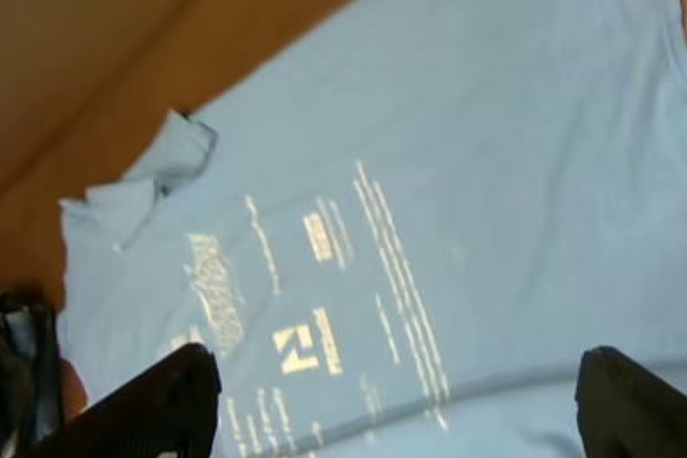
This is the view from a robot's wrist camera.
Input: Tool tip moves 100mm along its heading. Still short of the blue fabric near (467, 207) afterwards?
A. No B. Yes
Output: B.
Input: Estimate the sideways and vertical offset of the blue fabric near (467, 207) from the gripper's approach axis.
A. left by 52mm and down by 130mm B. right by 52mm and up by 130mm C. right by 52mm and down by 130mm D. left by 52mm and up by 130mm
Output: C.
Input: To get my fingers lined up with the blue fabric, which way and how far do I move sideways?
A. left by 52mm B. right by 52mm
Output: B.
